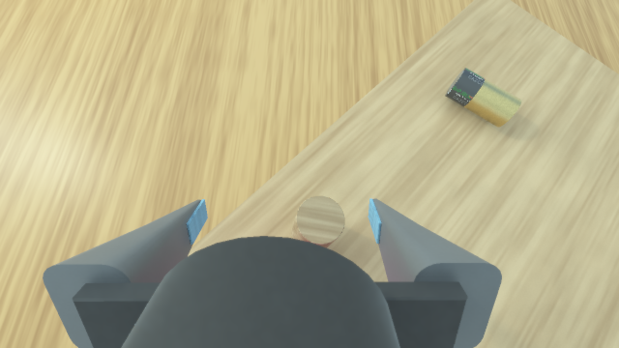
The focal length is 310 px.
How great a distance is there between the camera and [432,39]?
0.289 metres

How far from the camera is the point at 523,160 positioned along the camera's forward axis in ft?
0.817

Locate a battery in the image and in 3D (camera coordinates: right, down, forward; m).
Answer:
[483,98], at (0.135, -0.059, 0.241)

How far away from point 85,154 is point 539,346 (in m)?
0.323

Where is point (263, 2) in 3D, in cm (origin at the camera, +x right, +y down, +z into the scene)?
(-4.2, -15.8, 28.4)

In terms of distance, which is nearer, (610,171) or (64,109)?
(64,109)

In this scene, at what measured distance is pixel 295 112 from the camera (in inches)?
9.59

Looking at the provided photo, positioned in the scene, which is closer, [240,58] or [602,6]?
[240,58]

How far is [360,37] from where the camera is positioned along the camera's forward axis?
0.925 feet

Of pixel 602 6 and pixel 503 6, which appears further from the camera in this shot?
pixel 602 6

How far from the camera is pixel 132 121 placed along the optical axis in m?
0.224

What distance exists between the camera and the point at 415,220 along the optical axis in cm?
21.9

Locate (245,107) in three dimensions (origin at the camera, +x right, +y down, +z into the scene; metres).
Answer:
(-0.050, -0.051, 0.239)

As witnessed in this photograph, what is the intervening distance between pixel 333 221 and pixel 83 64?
226 millimetres

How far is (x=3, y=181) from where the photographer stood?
0.646 feet

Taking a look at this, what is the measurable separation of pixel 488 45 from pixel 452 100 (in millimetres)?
83

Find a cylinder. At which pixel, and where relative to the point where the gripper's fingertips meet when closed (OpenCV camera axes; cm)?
[318,221], offset (1.5, 1.2, 3.8)

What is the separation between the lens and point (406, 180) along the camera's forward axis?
230mm

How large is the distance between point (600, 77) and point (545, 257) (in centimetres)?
20.6
